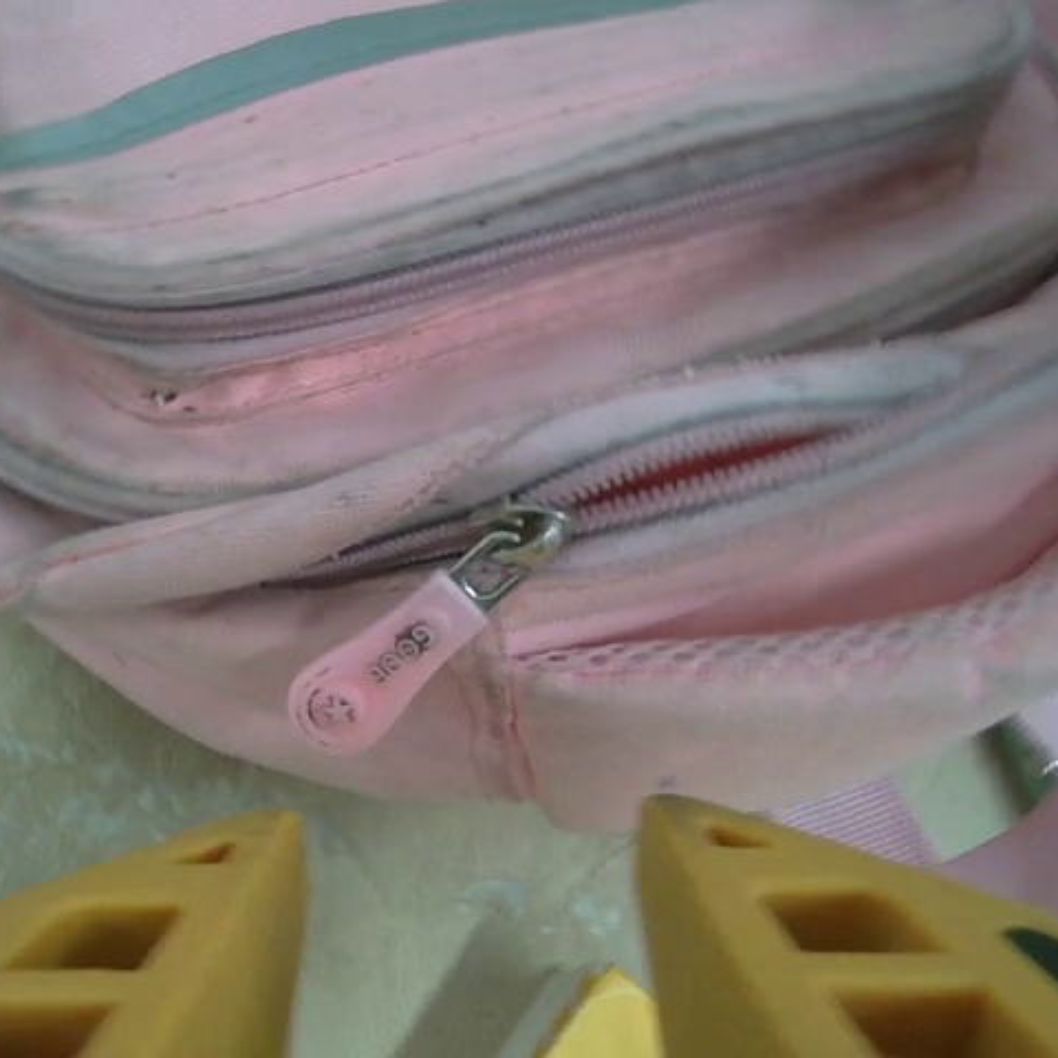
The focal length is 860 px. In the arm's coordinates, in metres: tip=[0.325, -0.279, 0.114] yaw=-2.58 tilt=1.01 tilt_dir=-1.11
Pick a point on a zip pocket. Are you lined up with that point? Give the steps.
Zip pocket: at (785, 104)
Going straight down, the gripper lands at: (392, 931)
Offset right in the picture ≈ 0.056 m
Offset up in the picture ≈ 0.124 m
Picture right, in the arm's axes = (cos(yaw), sin(yaw)) = (cos(-2.58), sin(-2.58)) = (-0.846, -0.533)
Picture up, in the arm's axes = (-sin(yaw), cos(yaw)) = (0.533, -0.846)
Move = offset right × picture right + offset up × picture up = 0.056 × (-0.846, -0.533) + 0.124 × (0.533, -0.846) = (0.019, -0.135) m
Goal = tip + move = (0.325, -0.279) + (0.019, -0.135) = (0.344, -0.414) m
Distance to move = √(0.019² + (-0.135)²) = 0.136 m
Lined up (within 0.02 m)? 0.136 ≥ 0.02, so no
